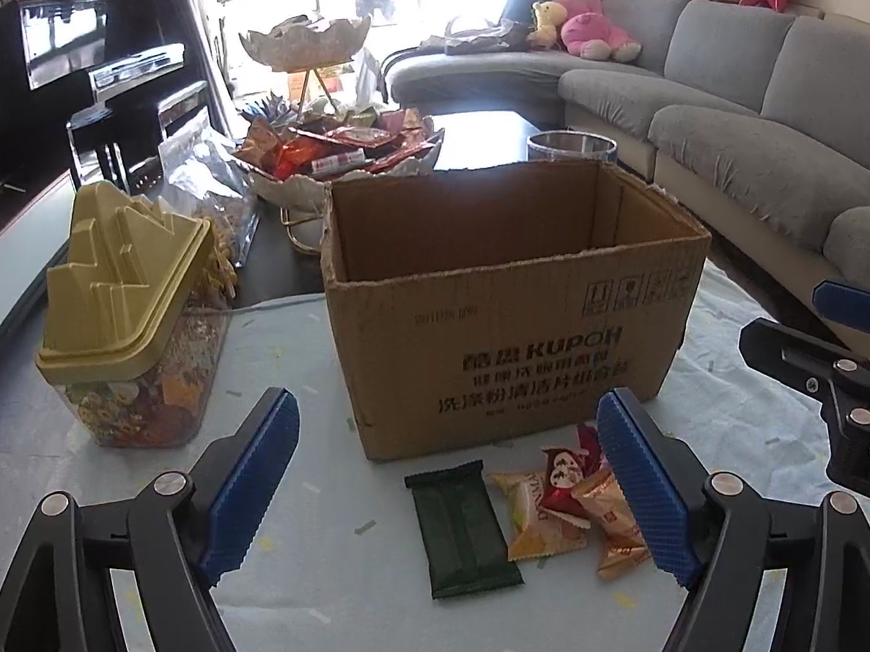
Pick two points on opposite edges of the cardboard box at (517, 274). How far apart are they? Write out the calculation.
True size ≈ 20.2 cm
Edges: (505, 166), (536, 430)
Size in the image = √((536 - 505)² + (430 - 166)²) = 266 px
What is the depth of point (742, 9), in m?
1.377
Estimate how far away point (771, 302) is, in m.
0.999
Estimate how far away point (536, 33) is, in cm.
217.9
